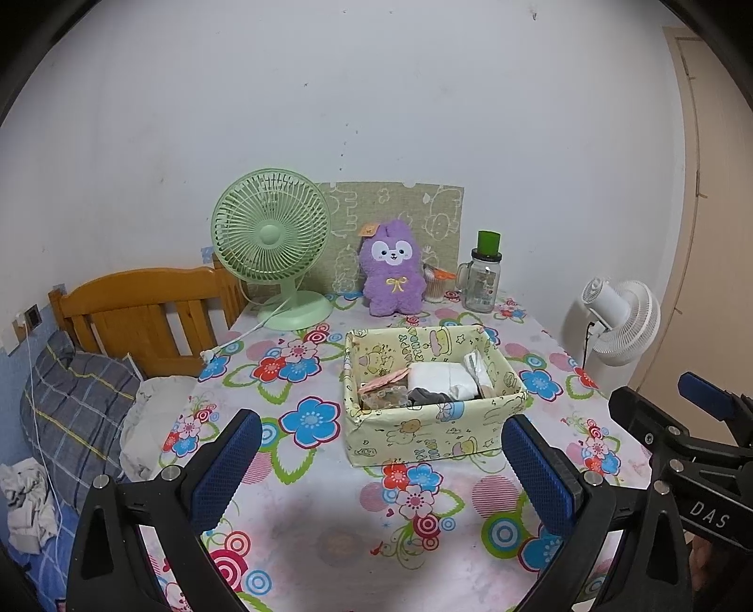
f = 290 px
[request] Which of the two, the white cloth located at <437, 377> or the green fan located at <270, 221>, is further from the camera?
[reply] the green fan
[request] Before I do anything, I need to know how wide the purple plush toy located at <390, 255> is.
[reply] 12.6 centimetres
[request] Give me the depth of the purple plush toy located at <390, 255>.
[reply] 61.3 centimetres
